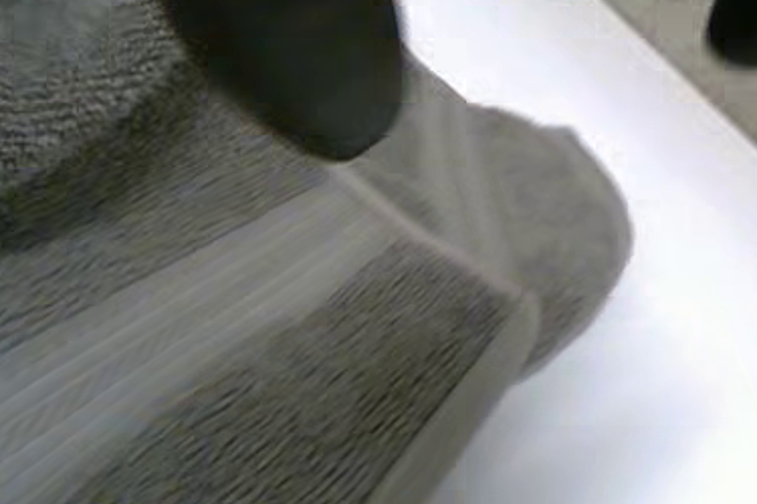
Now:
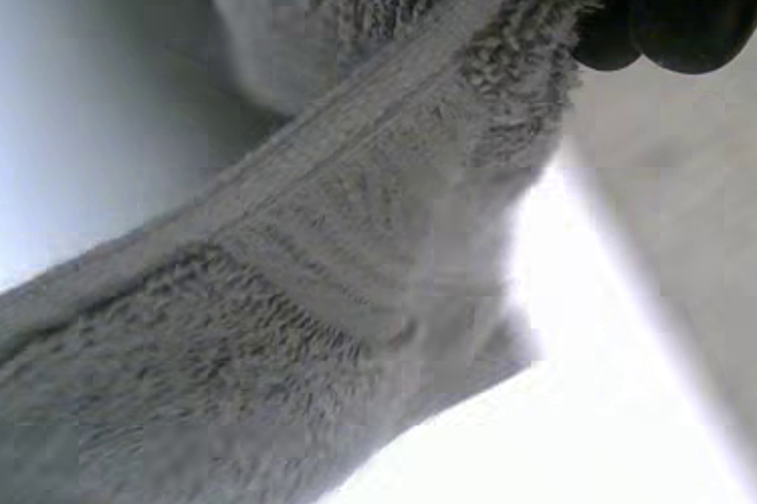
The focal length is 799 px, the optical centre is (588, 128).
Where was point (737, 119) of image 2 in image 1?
out of view
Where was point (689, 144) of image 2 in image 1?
out of view
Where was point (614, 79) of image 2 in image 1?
out of view
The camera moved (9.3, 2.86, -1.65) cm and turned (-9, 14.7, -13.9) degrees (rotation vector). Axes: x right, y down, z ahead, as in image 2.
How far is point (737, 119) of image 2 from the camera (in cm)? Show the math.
In image 1: out of view, so can't triangulate
Estimated depth ≈ 63.2 cm
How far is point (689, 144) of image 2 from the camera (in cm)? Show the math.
In image 1: out of view, so can't triangulate
Estimated depth ≈ 64.8 cm
